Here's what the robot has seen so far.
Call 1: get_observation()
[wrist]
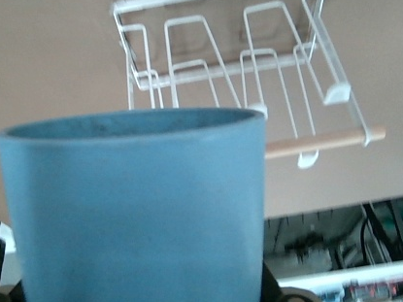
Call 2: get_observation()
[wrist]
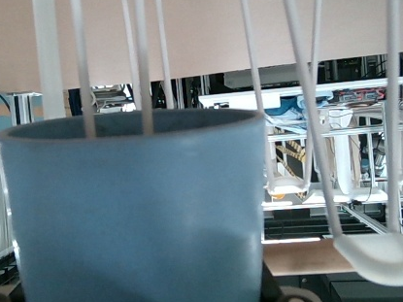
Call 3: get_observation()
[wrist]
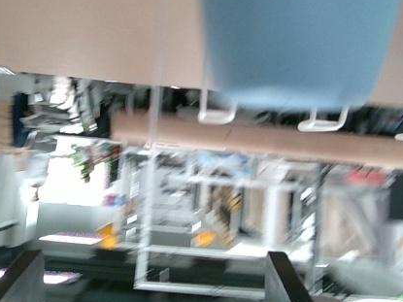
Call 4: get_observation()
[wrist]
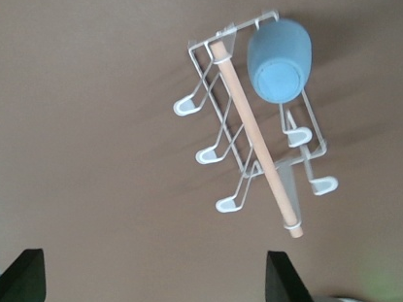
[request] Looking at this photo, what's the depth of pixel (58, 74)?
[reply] 59.9 cm.
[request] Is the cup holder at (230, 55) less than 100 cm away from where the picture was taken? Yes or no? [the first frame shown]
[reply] Yes.
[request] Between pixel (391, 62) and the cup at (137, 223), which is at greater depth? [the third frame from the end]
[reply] Pixel (391, 62).
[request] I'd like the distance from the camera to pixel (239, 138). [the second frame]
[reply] 8.8 cm.
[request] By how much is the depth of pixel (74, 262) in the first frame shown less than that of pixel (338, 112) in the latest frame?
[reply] 48.7 cm.
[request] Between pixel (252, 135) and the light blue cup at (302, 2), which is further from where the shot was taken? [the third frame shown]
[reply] Pixel (252, 135).
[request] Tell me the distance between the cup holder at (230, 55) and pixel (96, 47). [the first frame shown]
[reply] 16.8 cm.
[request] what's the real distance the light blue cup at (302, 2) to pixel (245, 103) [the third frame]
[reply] 4.2 cm.
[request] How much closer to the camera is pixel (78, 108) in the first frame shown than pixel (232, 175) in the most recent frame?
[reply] 10.8 cm.
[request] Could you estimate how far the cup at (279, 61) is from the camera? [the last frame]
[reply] 38.9 cm.
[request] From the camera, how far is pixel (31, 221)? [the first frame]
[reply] 8.4 cm.
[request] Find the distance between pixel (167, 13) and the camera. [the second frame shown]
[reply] 36.6 cm.
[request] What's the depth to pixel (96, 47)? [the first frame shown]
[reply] 43.9 cm.
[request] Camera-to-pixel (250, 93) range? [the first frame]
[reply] 55.7 cm.
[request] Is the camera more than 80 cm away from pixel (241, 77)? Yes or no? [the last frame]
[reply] No.
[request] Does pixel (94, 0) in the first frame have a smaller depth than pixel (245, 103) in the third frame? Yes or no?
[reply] No.
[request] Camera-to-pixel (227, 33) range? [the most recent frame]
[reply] 53.4 cm.
